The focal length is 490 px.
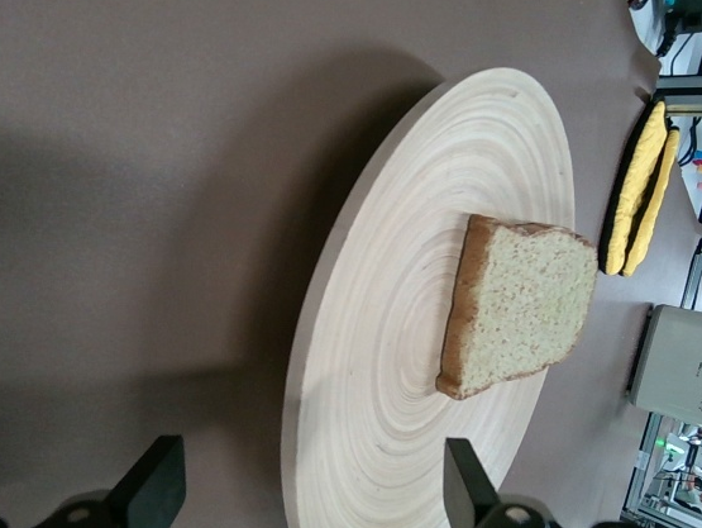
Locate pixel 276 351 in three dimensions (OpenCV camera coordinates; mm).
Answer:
(-34, 40, 223)

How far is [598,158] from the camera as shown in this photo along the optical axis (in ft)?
1.839

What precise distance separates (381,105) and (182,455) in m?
0.183

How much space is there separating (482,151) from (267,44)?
0.137 m

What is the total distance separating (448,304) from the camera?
0.312 metres

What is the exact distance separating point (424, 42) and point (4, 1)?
0.644ft

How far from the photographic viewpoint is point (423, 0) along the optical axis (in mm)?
258

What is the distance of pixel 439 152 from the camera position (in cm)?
23.6

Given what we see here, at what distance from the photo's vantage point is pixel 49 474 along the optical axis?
153 mm

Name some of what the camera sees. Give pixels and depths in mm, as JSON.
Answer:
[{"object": "plate", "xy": [442, 218], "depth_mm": 277}, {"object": "bread", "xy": [520, 308], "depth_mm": 332}]

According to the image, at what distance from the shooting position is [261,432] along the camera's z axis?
0.225 metres

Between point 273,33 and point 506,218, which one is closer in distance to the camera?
point 273,33

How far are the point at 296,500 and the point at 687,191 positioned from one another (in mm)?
1385

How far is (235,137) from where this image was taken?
18.5cm

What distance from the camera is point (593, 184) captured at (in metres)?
0.564

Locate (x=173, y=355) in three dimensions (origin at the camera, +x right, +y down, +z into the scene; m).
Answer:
(-0.066, 0.034, 0.181)

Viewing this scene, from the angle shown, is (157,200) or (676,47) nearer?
(157,200)

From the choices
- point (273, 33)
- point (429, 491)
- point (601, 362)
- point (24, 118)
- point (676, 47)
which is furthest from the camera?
point (601, 362)
